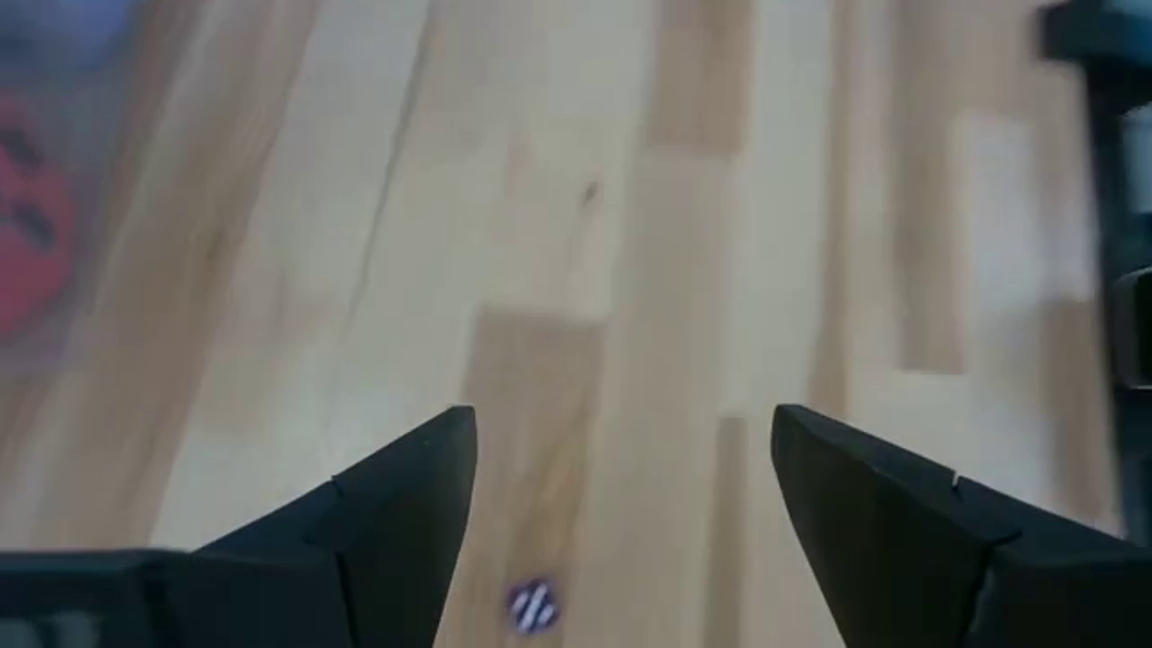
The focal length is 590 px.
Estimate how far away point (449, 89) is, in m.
0.231
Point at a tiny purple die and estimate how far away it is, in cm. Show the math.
Location: (533, 609)
Edges: (512, 614), (554, 600)
Apparent size = sqrt((554 - 512)**2 + (614 - 600)**2) = 44 px
Actual size ~ 1.4 cm
Depth = focal length * actual size / apparent size = 590 * 1.4 / 44 = 18.8 cm
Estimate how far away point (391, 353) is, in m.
0.203
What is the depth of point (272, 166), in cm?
21.9
